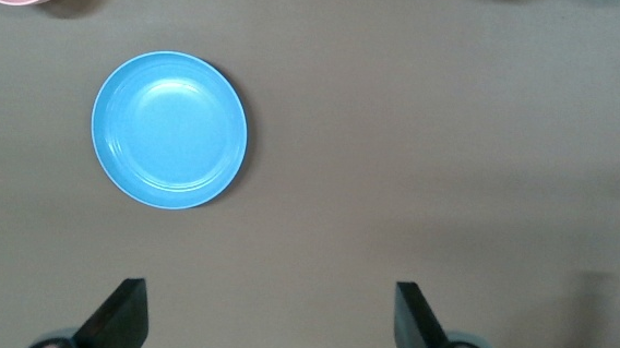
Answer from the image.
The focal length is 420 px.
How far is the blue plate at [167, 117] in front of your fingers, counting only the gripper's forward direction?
approximately 0.388 metres

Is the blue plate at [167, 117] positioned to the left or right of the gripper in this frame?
left

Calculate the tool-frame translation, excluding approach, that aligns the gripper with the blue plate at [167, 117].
0.160 metres left, then 0.042 metres up

